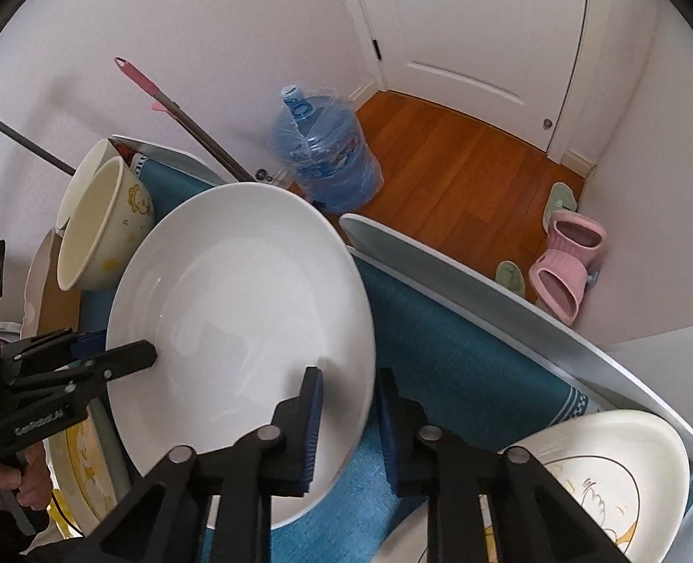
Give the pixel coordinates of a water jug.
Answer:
(327, 156)

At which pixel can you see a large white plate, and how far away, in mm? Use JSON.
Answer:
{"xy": [241, 322], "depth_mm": 148}

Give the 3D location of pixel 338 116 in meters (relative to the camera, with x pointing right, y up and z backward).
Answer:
(-0.020, 0.451, -0.708)

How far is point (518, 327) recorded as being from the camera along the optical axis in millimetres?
98

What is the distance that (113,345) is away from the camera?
140mm

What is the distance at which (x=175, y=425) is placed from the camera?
13.6 cm

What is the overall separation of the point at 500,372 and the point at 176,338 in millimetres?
179

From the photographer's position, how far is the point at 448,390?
0.12 meters

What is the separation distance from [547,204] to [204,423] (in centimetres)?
104.1

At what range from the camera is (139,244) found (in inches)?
7.18

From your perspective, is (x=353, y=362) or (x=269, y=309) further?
(x=269, y=309)

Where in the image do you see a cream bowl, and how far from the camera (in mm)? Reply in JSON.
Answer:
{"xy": [103, 232], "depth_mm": 147}

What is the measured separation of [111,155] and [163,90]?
542 millimetres

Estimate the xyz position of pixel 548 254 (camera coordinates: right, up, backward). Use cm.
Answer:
(34.3, 5.0, -41.3)

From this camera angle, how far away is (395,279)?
0.14m

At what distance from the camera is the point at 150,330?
0.16 meters

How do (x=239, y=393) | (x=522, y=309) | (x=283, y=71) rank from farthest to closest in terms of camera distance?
(x=283, y=71), (x=239, y=393), (x=522, y=309)

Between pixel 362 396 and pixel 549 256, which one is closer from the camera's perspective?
pixel 362 396

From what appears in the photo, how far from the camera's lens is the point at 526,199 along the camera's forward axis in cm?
84.3

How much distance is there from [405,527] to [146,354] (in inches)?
6.74
